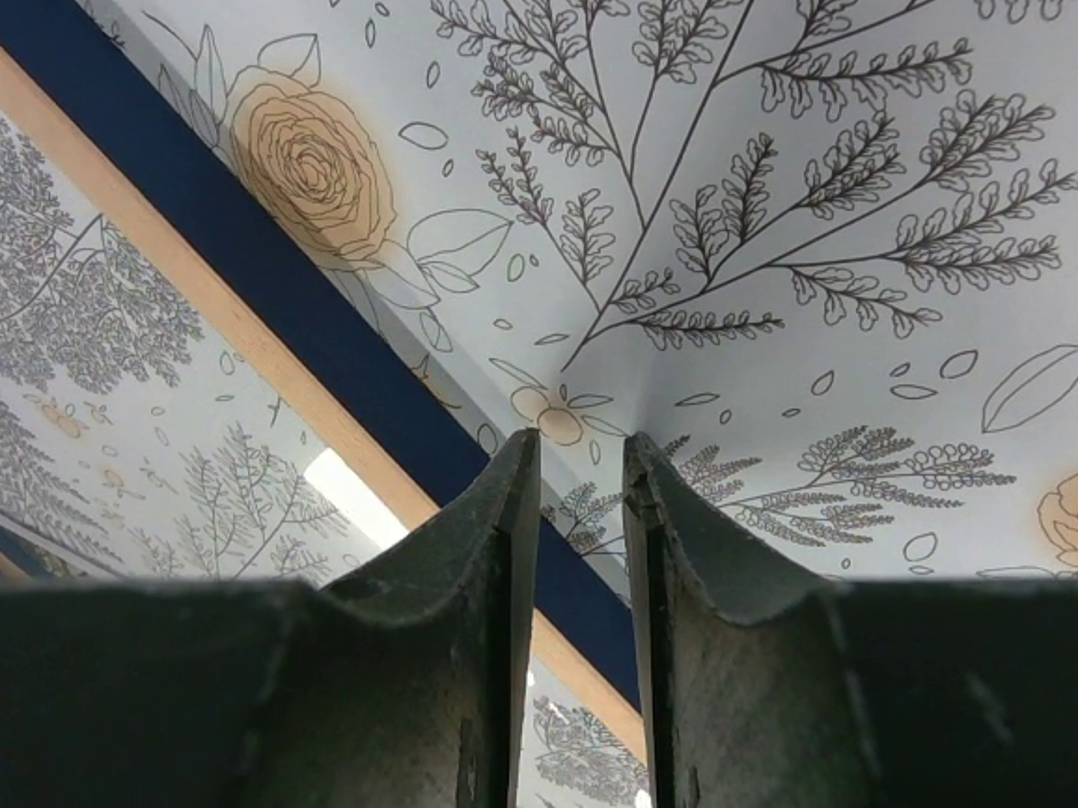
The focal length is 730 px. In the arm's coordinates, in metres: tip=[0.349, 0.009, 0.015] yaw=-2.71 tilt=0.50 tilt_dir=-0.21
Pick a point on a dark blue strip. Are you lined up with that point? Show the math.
Dark blue strip: pixel (43, 28)
Where the gripper would land: (591, 430)
Error right in the picture ≈ -0.111 m
Error up in the picture ≈ 0.073 m
Picture right, in the arm's axes = (cos(yaw), sin(yaw)) = (cos(-2.71), sin(-2.71)) = (-0.908, -0.418)
Picture up, in the arm's axes = (-sin(yaw), cos(yaw)) = (0.418, -0.908)
Move = error right * picture right + error up * picture up = -0.111 * (-0.908, -0.418) + 0.073 * (0.418, -0.908) = (0.131, -0.020) m
Target = tip + move = (0.349, 0.009) + (0.131, -0.020) = (0.480, -0.011) m
Length of the move = sqrt(0.131^2 + (-0.020)^2) = 0.133 m
Lined up (within 0.02 m)? 0.133 >= 0.02, so no
